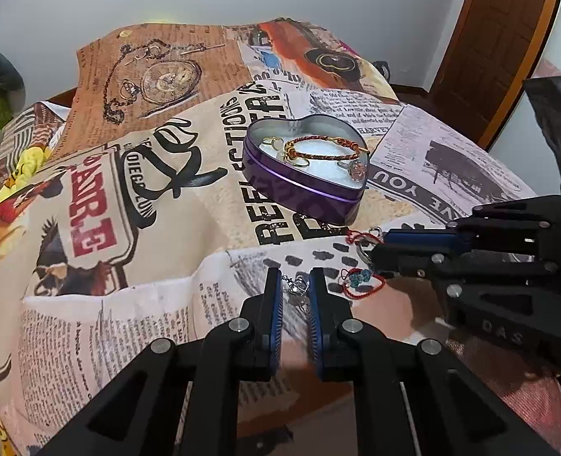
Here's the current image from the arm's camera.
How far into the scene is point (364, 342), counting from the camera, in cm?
Around 7.0 cm.
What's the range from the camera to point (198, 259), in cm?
Maybe 15.0 cm.
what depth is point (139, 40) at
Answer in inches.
15.3 in.
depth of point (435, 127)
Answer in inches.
It's 11.4 in away.
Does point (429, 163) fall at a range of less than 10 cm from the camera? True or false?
False
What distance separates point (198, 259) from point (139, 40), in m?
Approximately 0.561 m.
